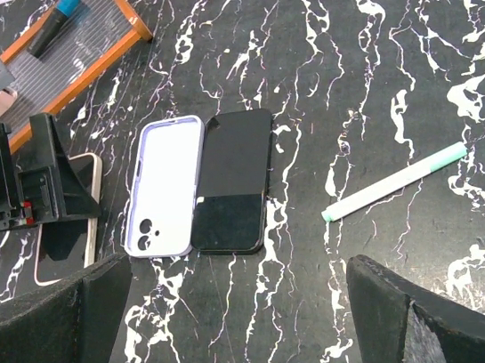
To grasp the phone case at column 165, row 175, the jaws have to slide left.
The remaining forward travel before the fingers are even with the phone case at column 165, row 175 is 0.21 metres.
